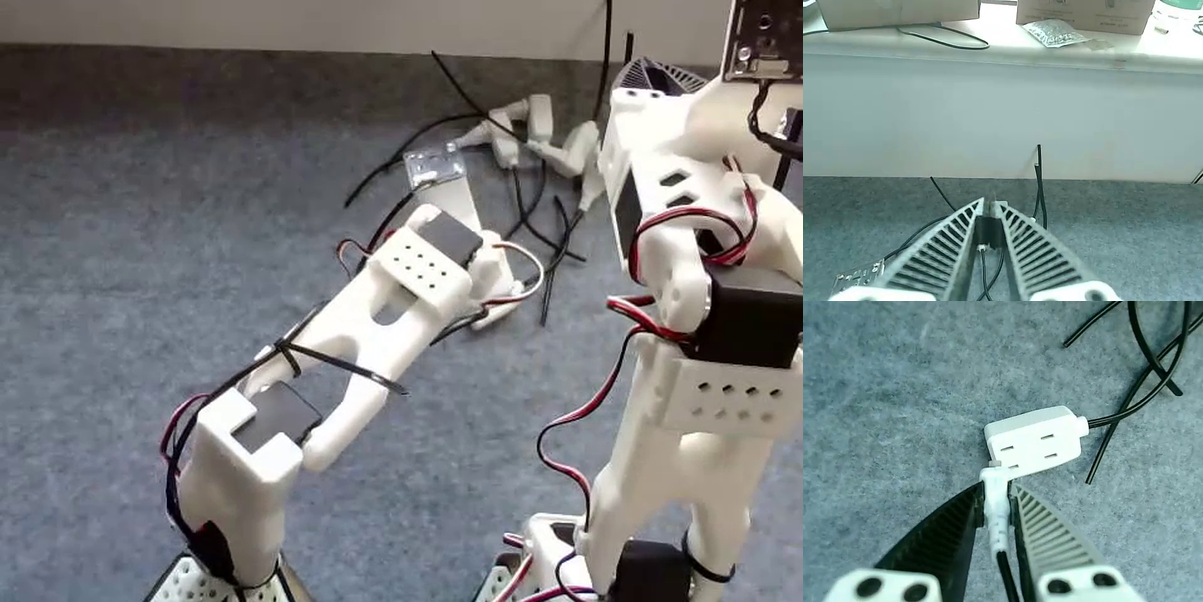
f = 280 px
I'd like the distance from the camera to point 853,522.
Seen from the camera, point 853,522 lies at a depth of 0.161 metres.
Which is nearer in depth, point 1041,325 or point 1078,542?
Looking at point 1041,325 and point 1078,542, what sits nearer the lens is point 1078,542.
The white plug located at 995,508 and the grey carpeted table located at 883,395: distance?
The distance separating the white plug located at 995,508 and the grey carpeted table located at 883,395 is roughly 0.084 metres.
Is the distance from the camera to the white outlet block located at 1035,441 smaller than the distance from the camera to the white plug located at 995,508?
No.
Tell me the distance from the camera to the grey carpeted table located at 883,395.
The grey carpeted table located at 883,395 is at a depth of 0.149 metres.
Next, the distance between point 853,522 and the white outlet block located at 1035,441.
The Euclidean distance from point 853,522 to the white outlet block located at 1035,441 measures 0.113 metres.
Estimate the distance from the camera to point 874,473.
The distance between the lens and point 874,473 is 0.157 metres.
